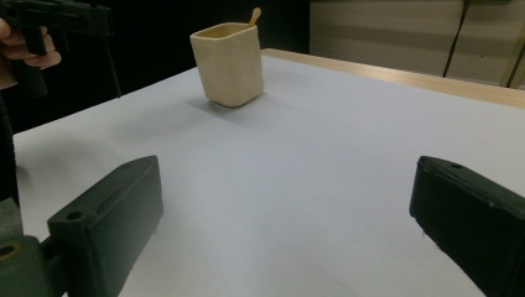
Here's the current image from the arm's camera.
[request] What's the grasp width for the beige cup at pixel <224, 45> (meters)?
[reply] 0.098 m
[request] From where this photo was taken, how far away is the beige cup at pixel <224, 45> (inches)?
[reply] 14.4 in
